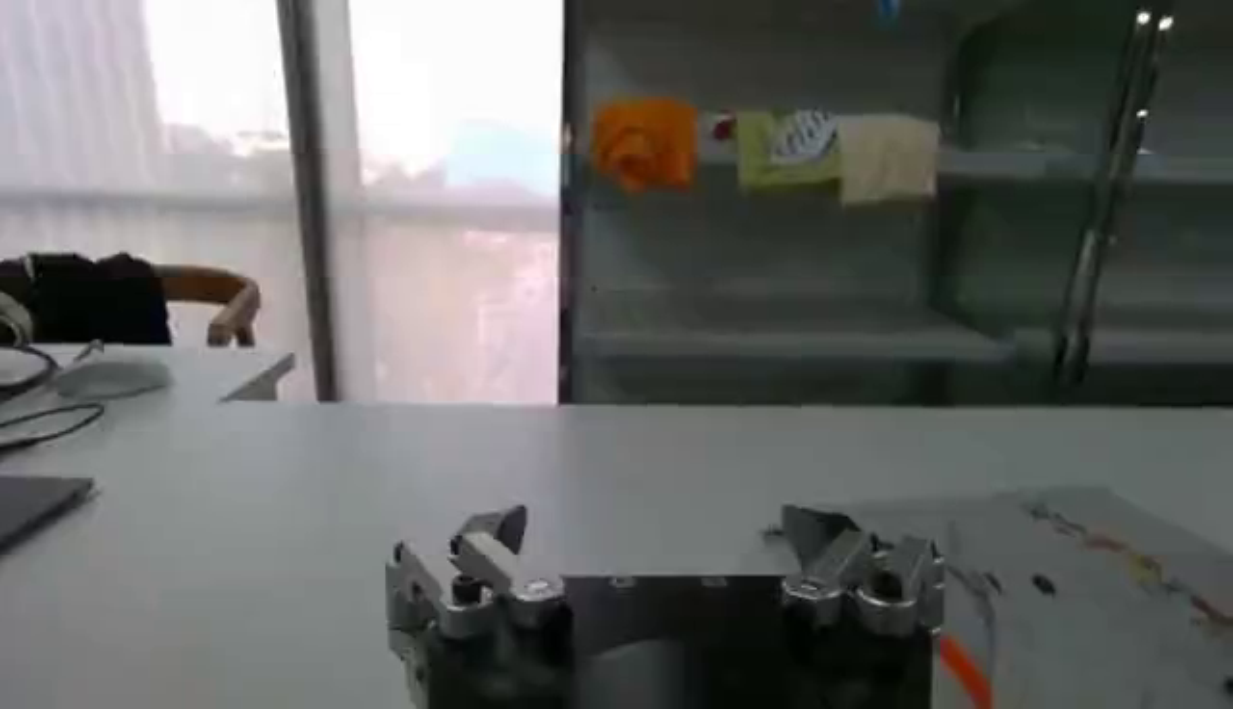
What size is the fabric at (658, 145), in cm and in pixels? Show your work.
True span ≈ 18.6 cm
Opposite edges: (592, 145), (696, 145)
Span in the image = 696 - 592 = 104 px
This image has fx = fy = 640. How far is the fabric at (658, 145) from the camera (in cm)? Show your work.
Distance = focal length * true span / span in the image = 640 * 18.6 / 104 = 114.5 cm
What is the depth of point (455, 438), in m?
0.592
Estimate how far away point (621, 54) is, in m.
1.459
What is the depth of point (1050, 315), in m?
1.217
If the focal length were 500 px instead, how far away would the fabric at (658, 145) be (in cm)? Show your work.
Distance = focal length * true span / span in the image = 500 * 18.6 / 104 = 89.4 cm
